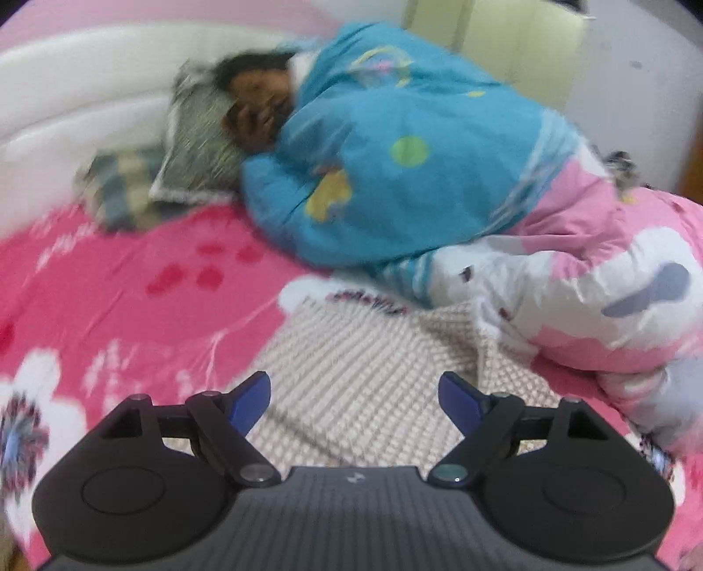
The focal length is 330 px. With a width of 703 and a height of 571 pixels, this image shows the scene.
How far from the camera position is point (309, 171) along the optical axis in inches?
20.17

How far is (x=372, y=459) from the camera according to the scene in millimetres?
287

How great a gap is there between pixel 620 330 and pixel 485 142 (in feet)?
1.049

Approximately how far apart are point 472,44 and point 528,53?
0.335 m

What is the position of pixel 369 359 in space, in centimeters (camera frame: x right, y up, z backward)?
(1.9, -6.2, -37.8)

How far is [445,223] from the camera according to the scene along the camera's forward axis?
0.452 meters

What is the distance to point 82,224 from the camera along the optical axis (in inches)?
18.35

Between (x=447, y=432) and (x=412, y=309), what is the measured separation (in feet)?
0.729

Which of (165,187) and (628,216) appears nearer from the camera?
(628,216)

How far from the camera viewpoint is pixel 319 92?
54.4 centimetres

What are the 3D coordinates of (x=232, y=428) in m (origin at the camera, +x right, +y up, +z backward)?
(-0.031, -0.032, -0.078)

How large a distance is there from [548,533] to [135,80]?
898mm

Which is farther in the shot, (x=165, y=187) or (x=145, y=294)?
(x=165, y=187)

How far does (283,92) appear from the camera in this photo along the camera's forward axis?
2.029ft

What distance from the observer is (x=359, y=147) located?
0.416m

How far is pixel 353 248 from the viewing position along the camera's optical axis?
48.6 cm

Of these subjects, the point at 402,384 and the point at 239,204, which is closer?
the point at 402,384

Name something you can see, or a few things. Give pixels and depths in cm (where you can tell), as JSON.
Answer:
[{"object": "quilt", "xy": [396, 154], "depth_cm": 41.4}, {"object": "white headboard", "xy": [79, 101]}]
